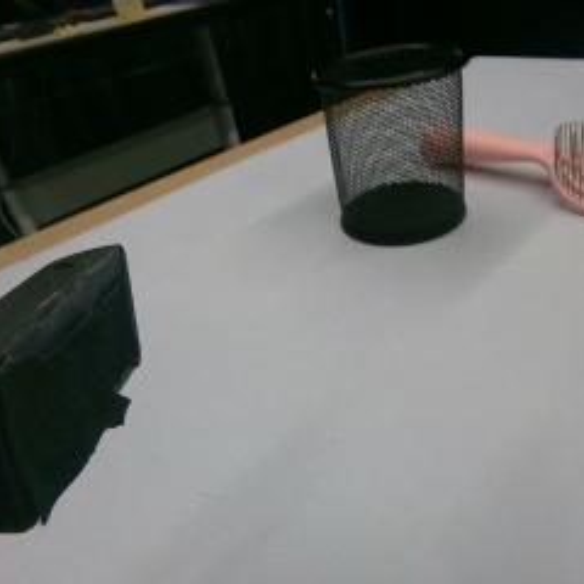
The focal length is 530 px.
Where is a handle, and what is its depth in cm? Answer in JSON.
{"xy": [487, 147], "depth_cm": 38.4}
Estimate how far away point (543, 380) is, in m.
0.220
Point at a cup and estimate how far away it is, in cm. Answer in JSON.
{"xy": [390, 86], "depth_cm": 27.5}
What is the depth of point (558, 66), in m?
0.629
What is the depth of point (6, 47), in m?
1.154
